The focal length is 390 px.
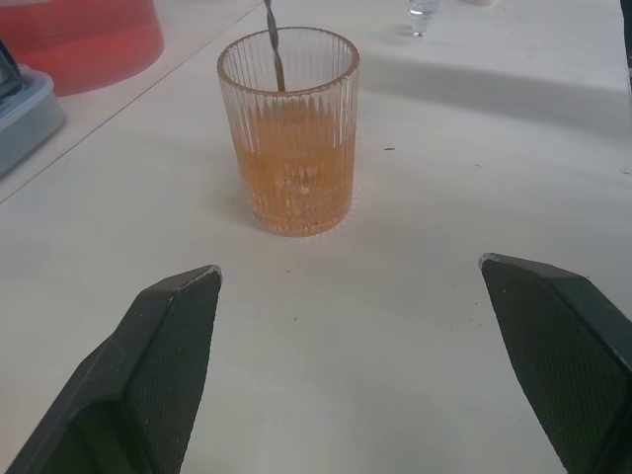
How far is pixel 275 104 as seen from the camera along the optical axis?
16.6 centimetres

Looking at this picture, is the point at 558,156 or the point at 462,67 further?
the point at 462,67

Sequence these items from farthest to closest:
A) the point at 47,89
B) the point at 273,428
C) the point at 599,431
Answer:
1. the point at 47,89
2. the point at 273,428
3. the point at 599,431

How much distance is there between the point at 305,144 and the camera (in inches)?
7.10

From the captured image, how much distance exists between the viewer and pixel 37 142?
290 millimetres

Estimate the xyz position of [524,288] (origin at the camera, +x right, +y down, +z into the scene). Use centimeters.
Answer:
(4.5, 1.1, 8.2)

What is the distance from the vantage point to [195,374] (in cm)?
8.0

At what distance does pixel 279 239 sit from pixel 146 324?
0.165 m

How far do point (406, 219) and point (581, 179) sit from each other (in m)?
0.122

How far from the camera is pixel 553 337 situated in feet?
0.237

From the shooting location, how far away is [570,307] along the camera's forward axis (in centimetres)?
6.8

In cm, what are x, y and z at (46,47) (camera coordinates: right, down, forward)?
(-21.3, -15.0, 30.5)

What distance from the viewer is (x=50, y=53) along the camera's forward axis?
30.9 cm

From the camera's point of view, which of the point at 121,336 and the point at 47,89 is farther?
the point at 47,89

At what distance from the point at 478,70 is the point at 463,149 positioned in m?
0.117

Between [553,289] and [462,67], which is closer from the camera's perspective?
[553,289]

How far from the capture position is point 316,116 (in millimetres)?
172

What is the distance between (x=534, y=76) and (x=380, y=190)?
0.655 feet

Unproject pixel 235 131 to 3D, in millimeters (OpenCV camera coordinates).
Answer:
(-39, -51, 191)

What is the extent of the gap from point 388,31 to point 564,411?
0.413 metres

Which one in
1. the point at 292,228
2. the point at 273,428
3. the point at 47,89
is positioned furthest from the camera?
the point at 47,89

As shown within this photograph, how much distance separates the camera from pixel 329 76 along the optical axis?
0.205 meters

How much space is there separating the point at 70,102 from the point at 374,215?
11.50 inches
